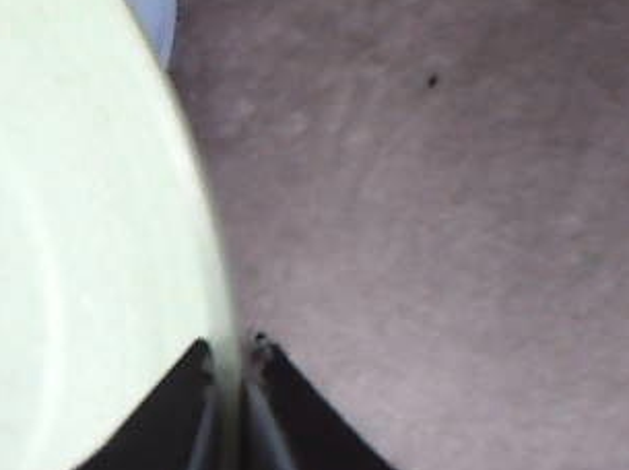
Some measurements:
> Distance from camera to point (188, 87): does it exceed 17 cm?
Yes
> hey which is further back, point (423, 184) or point (23, 207)
point (423, 184)
> What distance separates point (429, 326) from the camera? In cm, please. A rough figure will do.
35
> Give the 3D distance separating point (551, 320) and point (188, 87). In cm, please. A rough figure will do.
17
> Could you estimate how far point (110, 91) is from the camera? In cm, please. A rough figure will do.
15
> Estimate how far from the lens point (551, 320) is. In cm, please. A rough figure will do.
34
> How far is point (277, 299) from where the picture was taken? In cm, please. A rough figure will do.
37
> So how far is point (429, 326) from point (23, 207)? In cm, please. A rough figure will do.
21
